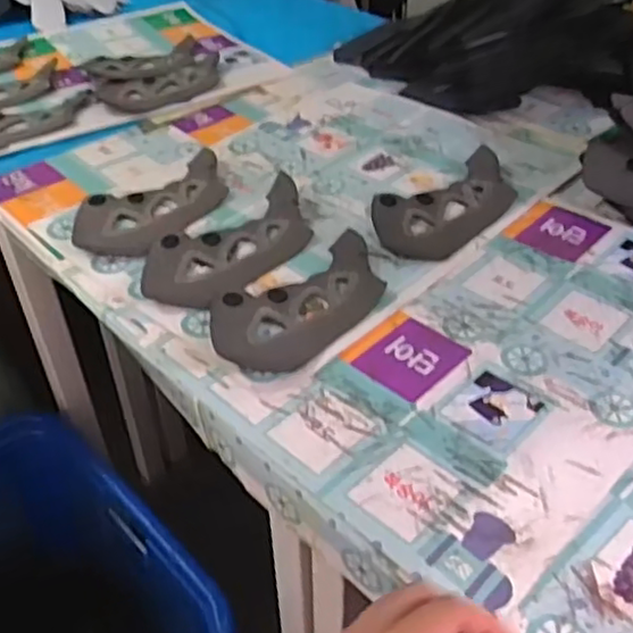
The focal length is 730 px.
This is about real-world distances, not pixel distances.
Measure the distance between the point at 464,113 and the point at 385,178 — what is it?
0.261 m

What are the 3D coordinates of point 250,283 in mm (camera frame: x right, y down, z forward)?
(-66, -33, 731)

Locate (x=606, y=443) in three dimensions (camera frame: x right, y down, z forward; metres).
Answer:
(0.227, 0.100, 0.570)

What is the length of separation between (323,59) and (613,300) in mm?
686

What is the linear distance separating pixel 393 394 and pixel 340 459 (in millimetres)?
80

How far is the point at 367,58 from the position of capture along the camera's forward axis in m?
1.181

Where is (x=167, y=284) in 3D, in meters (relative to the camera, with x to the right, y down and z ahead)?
(-0.145, -0.031, 0.718)

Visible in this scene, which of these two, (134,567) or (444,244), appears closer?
(444,244)

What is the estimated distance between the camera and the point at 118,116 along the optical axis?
1.033 meters

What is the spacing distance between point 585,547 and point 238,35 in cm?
109.8

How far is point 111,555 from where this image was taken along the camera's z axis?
1.097 metres

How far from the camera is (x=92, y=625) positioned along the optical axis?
105.6cm

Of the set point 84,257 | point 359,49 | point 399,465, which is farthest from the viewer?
point 359,49

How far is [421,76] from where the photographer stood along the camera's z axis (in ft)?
3.493

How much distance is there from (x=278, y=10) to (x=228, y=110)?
48.2 centimetres

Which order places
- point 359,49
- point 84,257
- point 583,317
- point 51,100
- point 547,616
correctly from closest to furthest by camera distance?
point 547,616, point 583,317, point 84,257, point 51,100, point 359,49

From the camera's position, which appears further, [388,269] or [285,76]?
[285,76]

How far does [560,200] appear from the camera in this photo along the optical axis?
870mm

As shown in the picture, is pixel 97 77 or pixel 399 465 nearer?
pixel 399 465

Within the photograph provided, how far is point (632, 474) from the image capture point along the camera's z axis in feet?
1.811

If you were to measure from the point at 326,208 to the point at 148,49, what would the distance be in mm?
587

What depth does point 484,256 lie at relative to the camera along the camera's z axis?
2.512 feet

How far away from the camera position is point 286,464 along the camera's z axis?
0.561 metres
